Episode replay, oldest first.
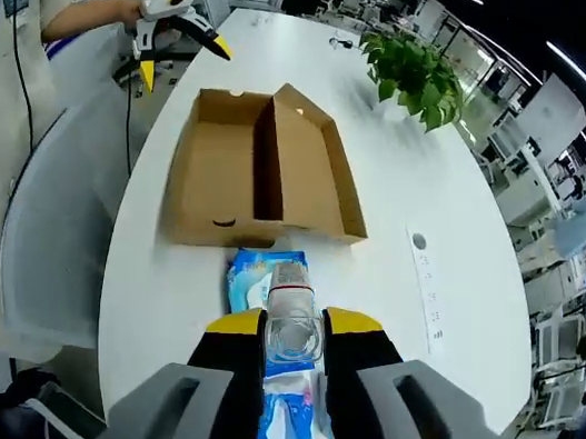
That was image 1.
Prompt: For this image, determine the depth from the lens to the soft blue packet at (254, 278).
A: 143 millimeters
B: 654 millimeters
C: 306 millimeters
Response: C: 306 millimeters

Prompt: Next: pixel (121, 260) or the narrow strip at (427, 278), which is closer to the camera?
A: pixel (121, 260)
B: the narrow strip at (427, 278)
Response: A: pixel (121, 260)

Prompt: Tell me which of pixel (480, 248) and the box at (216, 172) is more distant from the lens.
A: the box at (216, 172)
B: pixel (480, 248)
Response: B: pixel (480, 248)

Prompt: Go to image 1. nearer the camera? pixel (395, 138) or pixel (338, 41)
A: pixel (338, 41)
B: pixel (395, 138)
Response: B: pixel (395, 138)

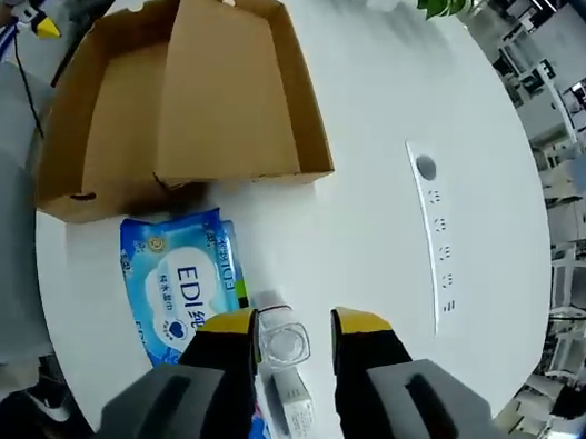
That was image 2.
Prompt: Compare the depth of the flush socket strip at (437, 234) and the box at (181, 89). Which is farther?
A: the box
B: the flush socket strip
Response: B: the flush socket strip

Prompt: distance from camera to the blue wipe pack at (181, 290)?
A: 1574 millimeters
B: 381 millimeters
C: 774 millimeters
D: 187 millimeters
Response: D: 187 millimeters

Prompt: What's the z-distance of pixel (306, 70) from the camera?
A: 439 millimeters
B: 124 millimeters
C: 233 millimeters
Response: C: 233 millimeters

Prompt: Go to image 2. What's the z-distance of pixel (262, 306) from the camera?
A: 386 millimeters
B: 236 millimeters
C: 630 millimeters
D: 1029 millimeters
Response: B: 236 millimeters

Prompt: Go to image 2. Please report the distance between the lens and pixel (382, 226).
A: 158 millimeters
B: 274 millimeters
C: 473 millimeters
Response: B: 274 millimeters

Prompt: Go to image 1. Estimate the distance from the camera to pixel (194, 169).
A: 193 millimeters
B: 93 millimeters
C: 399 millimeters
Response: C: 399 millimeters

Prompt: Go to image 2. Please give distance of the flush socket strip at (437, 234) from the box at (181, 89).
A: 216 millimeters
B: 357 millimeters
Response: B: 357 millimeters

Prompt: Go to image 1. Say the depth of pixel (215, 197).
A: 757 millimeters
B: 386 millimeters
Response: B: 386 millimeters

